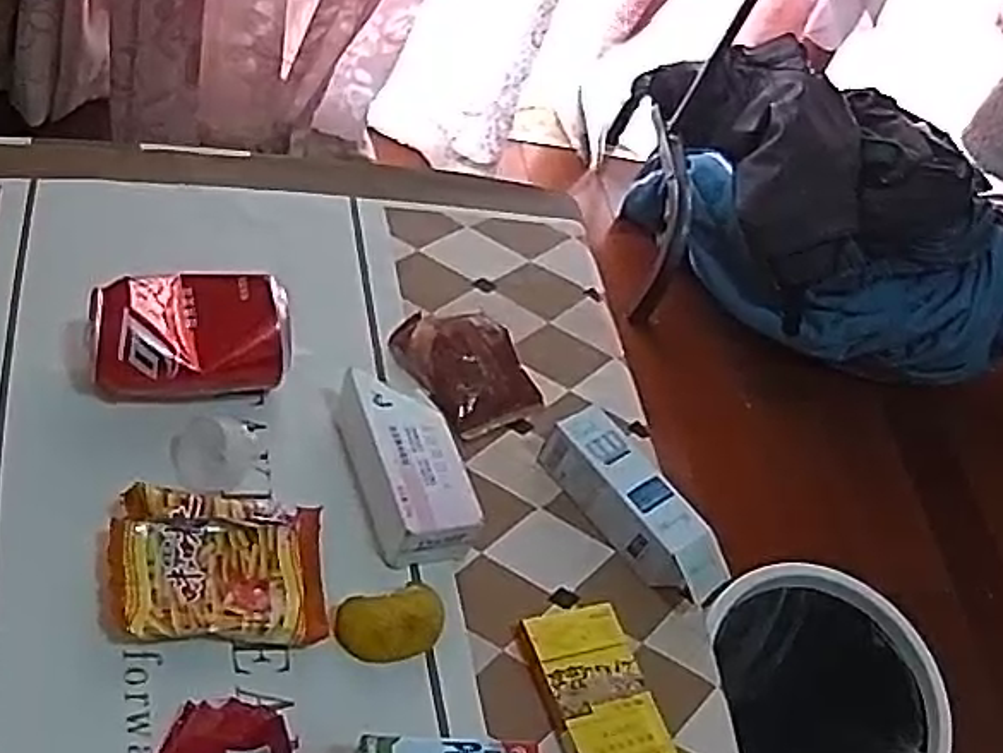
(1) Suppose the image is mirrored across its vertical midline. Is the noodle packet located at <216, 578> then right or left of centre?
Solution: Right.
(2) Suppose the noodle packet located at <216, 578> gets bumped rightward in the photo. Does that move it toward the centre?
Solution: Yes.
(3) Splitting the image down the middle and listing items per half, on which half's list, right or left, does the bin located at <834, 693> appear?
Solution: Right.
